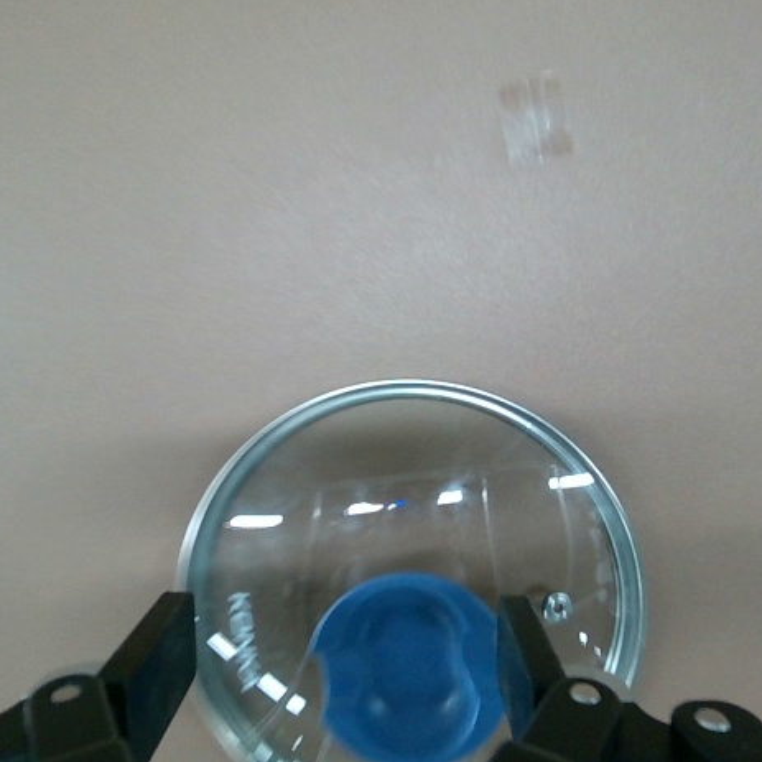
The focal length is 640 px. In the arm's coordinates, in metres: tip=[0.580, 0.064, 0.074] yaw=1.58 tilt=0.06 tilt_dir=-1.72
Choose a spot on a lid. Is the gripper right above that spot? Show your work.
Lid: pixel (354, 548)
Going straight down, the gripper lands at: (355, 583)
Gap right in the image ≈ -0.006 m
Gap up in the image ≈ -0.008 m, after correcting for the viewing angle (in raw pixels, the point is above the landing spot)
Image right, in the arm's axes = (cos(yaw), sin(yaw)) = (cos(1.58), sin(1.58)) = (-0.009, 1.000)
Image up, in the arm's axes = (-sin(yaw), cos(yaw)) = (-1.000, -0.009)
Move = gap right · image right + gap up · image up = -0.006 · (-0.009, 1.000) + (-0.008) · (-1.000, -0.009) = (0.008, -0.006) m
Goal = tip + move = (0.580, 0.064) + (0.008, -0.006) = (0.588, 0.058) m
Distance to move = √(0.008² + (-0.006)²) = 0.010 m
Lined up (within 0.02 m)? 0.010 < 0.02, so yes
